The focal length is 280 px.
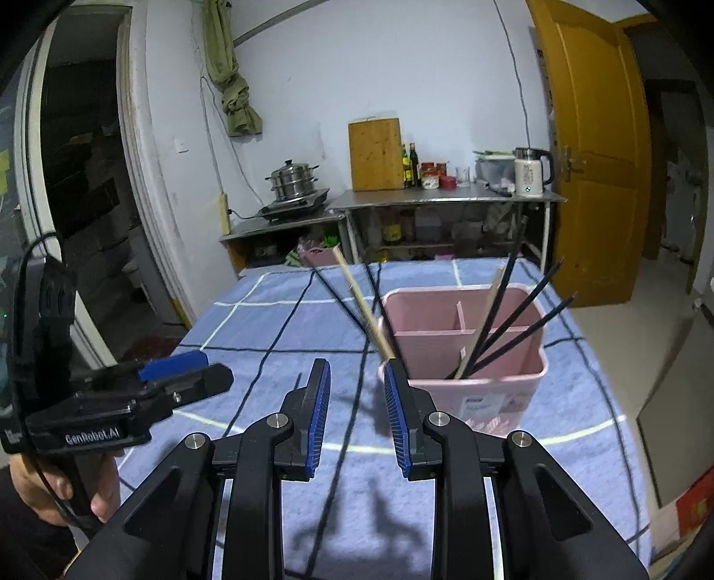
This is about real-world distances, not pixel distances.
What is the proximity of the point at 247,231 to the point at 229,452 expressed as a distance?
147.0 cm

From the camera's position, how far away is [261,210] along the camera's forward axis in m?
1.325

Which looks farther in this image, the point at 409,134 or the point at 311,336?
the point at 409,134

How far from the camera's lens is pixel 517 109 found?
1123mm

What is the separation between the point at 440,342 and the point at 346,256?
1170 mm

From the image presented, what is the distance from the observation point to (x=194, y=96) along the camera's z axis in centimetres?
101.7

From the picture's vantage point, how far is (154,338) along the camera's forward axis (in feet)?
5.998

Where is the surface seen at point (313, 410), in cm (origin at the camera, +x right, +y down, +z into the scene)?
(-1.4, 3.7, 8.6)

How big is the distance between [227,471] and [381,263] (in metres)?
0.592

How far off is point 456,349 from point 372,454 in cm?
14.2

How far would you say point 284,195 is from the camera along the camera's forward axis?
138.8 cm

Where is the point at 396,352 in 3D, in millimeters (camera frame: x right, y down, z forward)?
(37, 47, 242)

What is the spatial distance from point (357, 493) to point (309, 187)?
1444 mm

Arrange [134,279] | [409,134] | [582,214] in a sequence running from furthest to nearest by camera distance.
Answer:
[134,279]
[409,134]
[582,214]

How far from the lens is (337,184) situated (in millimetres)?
1618

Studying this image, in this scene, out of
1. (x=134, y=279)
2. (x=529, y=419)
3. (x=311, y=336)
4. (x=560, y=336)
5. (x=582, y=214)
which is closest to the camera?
(x=529, y=419)

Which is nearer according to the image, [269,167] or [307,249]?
[307,249]

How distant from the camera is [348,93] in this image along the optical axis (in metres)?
1.299

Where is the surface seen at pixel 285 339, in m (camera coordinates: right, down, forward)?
(-0.119, 0.068, 0.463)

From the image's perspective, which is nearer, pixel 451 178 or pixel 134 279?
pixel 451 178

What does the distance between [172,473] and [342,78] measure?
1.820 metres

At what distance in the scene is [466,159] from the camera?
138.1 centimetres

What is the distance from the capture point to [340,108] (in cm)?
135.7
